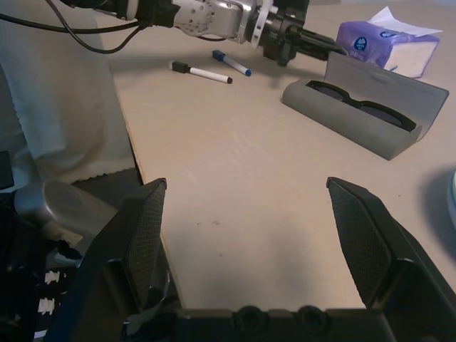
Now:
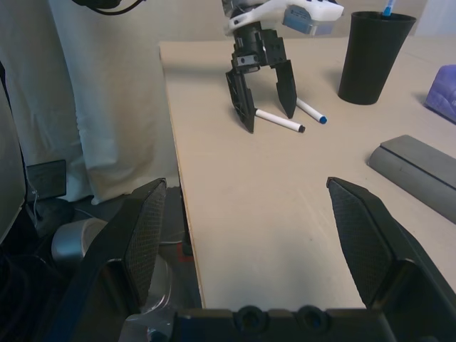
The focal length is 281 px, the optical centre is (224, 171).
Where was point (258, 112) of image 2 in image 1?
[192, 70]
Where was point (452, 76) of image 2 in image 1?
[348, 31]
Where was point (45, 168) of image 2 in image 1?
out of view
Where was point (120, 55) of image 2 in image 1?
[54, 35]
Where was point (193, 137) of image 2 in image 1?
[136, 94]
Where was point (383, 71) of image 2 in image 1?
hidden
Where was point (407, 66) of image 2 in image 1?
[323, 29]
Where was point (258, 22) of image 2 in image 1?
out of view
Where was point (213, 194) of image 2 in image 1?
[156, 134]
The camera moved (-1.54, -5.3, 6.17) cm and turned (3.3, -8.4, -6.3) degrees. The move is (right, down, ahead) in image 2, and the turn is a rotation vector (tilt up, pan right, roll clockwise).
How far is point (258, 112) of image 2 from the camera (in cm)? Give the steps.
In image 1: (192, 70)
Lens distortion: small
Corrected for the turn = (192, 70) rotated by (-3.3, 8.4, 6.3) degrees = (244, 88)
Parallax in y = 88 − 112 = -24 px
Pixels from centre = 88 − 171 = -83 px
Depth = (focal length × move down − pixels from centre × move ahead) ÷ parallax = (281 × (-5.3) − (-83) × 6.17) ÷ (-24) = (-1489.3 − (-512.11)) ÷ (-24) = -977.19 ÷ (-24) = 40.7 cm
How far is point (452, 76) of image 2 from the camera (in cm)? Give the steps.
In image 1: (348, 31)
Lens distortion: small
Corrected for the turn = (348, 31) rotated by (-3.3, 8.4, 6.3) degrees = (412, 57)
Parallax in x = 412 − 452 = -40 px
Pixels from centre = 412 − 224 = 188 px
Depth = (focal length × move right − pixels from centre × move ahead) ÷ parallax = (281 × (-1.54) − 188 × 6.17) ÷ (-40) = (-432.74 − 1159.96) ÷ (-40) = -1592.7 ÷ (-40) = 39.8 cm
